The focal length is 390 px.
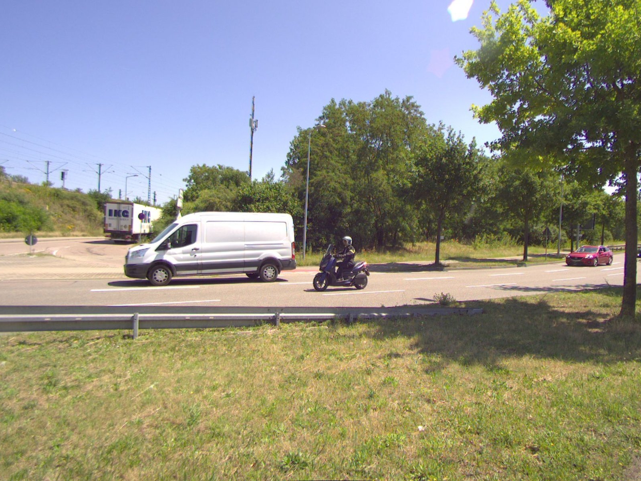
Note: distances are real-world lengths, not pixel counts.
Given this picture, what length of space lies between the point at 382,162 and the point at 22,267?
27568 millimetres

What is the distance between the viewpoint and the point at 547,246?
148 ft

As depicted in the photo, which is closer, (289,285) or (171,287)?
(171,287)

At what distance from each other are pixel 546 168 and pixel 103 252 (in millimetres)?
26802

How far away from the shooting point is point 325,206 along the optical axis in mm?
35518

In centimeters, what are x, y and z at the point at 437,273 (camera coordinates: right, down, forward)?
(550, 152, 1840)

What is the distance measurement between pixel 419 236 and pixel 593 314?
3625 cm

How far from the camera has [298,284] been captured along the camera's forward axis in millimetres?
13124

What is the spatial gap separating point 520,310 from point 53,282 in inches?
515

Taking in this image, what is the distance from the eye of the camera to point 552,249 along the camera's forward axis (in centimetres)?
4277

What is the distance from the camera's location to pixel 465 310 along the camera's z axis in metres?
7.79

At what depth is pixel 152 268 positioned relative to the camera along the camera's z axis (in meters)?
13.1

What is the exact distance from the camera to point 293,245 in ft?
50.0

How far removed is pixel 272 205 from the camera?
96.5 ft

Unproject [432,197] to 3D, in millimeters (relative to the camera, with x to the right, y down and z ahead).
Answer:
(7036, -2555, 24443)

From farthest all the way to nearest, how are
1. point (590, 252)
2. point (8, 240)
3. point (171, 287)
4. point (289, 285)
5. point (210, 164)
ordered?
point (210, 164) → point (8, 240) → point (590, 252) → point (289, 285) → point (171, 287)

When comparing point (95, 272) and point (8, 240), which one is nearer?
point (95, 272)

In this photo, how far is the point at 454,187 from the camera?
23713 mm

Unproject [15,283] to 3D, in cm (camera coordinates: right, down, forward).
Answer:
(-908, 124, 1205)

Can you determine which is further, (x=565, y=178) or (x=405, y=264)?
(x=405, y=264)

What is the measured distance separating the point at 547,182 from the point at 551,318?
25.9 m

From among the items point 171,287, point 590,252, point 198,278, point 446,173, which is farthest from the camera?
point 590,252

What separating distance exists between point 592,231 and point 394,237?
40.1m
